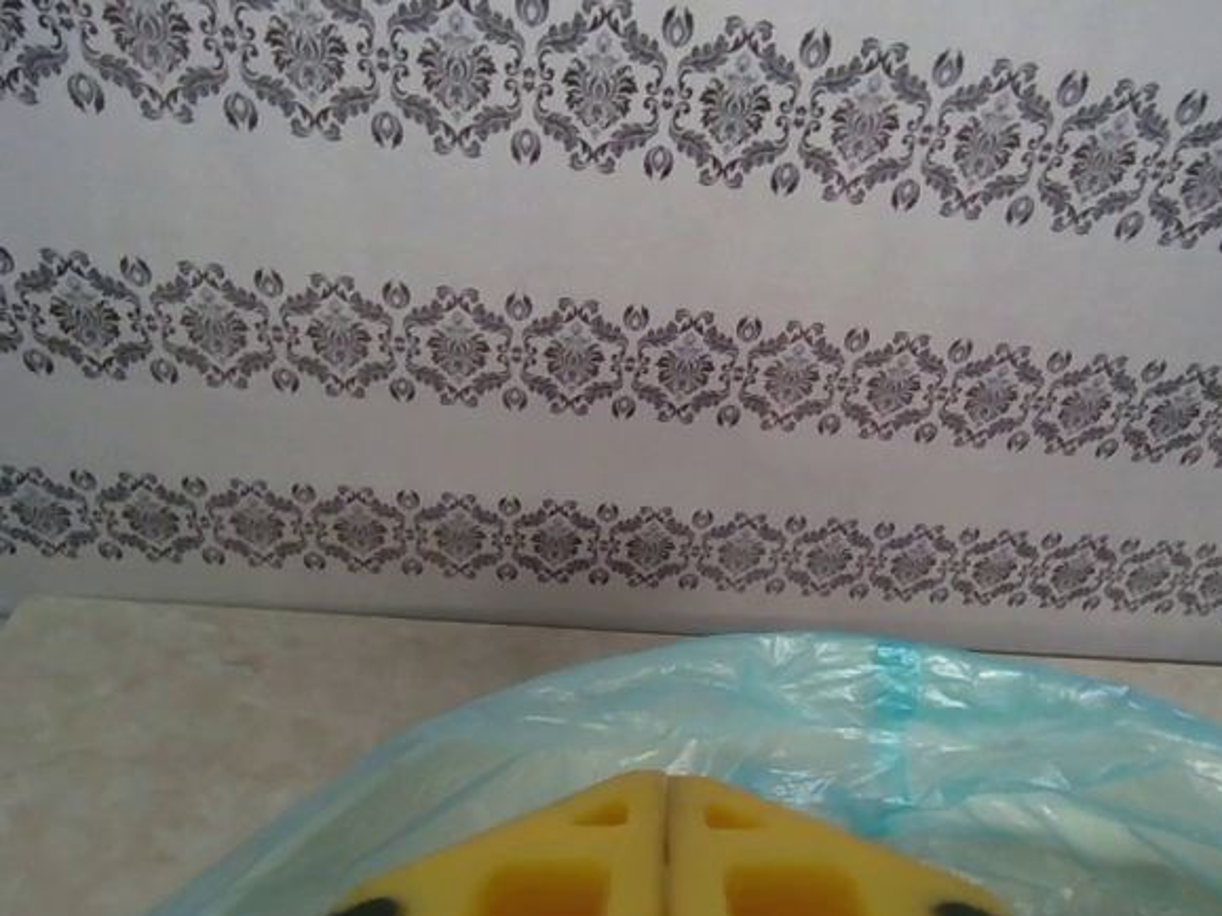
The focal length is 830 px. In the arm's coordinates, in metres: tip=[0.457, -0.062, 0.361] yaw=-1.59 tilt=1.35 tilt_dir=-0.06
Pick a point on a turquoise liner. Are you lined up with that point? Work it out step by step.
Turquoise liner: at (993, 739)
Spot straight below the gripper: below the image
Offset right in the image ≈ 0.090 m
Offset up in the image ≈ 0.068 m
Image right, in the arm's axes = (cos(yaw), sin(yaw)) = (cos(-1.59), sin(-1.59)) = (-0.019, -1.000)
Image up, in the arm's axes = (-sin(yaw), cos(yaw)) = (1.000, -0.019)
Move = offset right × image right + offset up × image up = 0.090 × (-0.019, -1.000) + 0.068 × (1.000, -0.019) = (0.066, -0.091) m
Goal = tip + move = (0.457, -0.062) + (0.066, -0.091) = (0.523, -0.153) m
Distance to move = √(0.066² + (-0.091)²) = 0.112 m
Lined up (within 0.02 m)? 0.112 ≥ 0.02, so no
